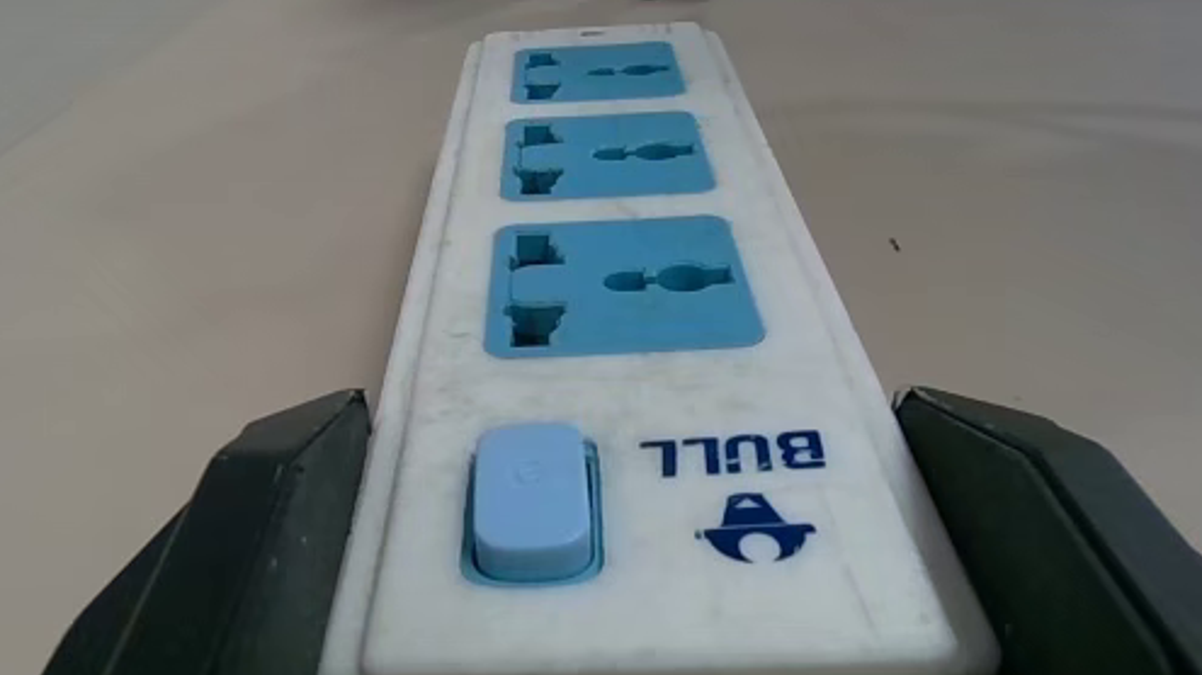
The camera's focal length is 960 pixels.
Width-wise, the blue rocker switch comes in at 1 centimetre.
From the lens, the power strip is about 8 centimetres away.
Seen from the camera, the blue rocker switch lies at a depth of 8 centimetres.
